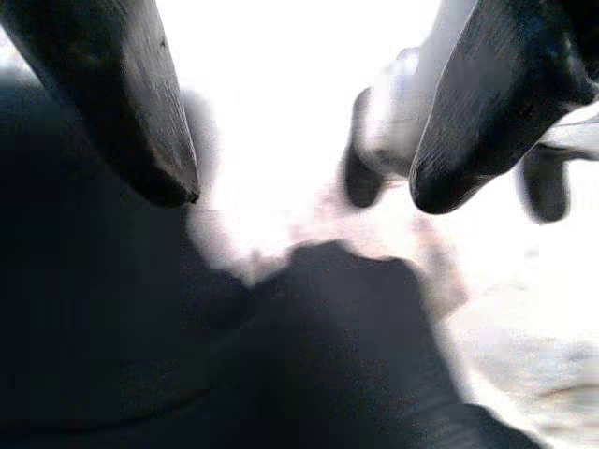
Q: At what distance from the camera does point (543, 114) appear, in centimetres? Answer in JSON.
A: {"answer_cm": 6.3}
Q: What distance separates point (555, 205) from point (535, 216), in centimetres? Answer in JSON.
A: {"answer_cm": 3.5}
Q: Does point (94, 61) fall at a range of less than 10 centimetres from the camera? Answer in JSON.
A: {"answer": true}
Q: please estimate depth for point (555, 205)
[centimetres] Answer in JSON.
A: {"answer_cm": 58.3}
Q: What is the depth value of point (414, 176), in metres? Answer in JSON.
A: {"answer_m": 0.100}
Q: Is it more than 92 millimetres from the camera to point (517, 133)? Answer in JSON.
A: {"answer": false}
